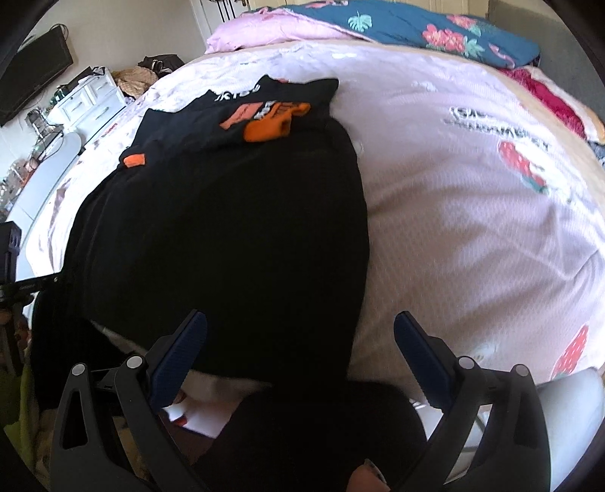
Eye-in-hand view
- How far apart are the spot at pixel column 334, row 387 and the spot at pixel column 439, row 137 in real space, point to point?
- 0.289 m
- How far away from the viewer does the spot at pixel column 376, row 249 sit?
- 0.149 m
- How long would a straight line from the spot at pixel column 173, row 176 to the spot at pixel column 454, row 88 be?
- 0.541 m
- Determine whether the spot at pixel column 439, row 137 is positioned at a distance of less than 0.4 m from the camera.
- yes
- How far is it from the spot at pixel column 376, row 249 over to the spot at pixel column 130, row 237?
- 0.234 m
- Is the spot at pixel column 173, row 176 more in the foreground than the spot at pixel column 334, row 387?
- no
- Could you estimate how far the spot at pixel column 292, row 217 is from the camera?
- 0.162 m
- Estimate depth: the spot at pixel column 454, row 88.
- 0.316 m
